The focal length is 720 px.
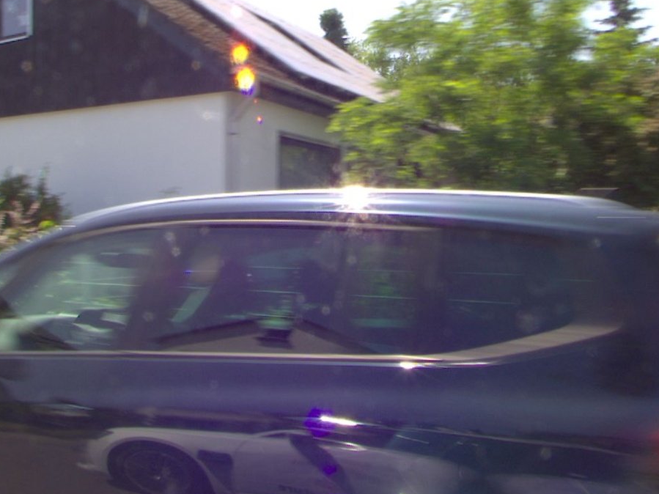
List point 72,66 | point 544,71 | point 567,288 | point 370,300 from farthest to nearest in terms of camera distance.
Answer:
point 72,66, point 544,71, point 370,300, point 567,288

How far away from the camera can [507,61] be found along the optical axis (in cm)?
845

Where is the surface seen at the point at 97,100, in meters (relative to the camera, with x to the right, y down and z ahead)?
(-3.54, -2.15, 10.67)

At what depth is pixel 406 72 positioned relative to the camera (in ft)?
37.0

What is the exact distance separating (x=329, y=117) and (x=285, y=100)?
0.74 meters

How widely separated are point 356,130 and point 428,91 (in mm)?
1742

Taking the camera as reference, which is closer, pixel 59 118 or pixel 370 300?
pixel 370 300

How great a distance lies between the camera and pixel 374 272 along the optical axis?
2.13m

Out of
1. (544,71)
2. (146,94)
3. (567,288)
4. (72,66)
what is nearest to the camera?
(567,288)

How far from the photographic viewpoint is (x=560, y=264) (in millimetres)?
1958

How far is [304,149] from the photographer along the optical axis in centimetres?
1225

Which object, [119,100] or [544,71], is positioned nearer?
[544,71]

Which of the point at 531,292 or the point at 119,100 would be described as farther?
the point at 119,100

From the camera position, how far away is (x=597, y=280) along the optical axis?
189cm

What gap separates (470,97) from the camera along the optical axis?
9.60 m

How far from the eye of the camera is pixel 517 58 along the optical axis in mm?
8463

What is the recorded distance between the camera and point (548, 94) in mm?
9092

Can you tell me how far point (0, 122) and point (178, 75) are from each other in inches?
158

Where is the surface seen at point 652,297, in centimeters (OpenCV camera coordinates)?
(78, 12, 183)

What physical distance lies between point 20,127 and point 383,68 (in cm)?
612

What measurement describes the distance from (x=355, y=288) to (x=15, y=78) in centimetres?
1110

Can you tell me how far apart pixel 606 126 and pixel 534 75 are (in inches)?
46.9

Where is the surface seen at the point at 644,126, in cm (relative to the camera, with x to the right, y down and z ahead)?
(406, -150, 960)
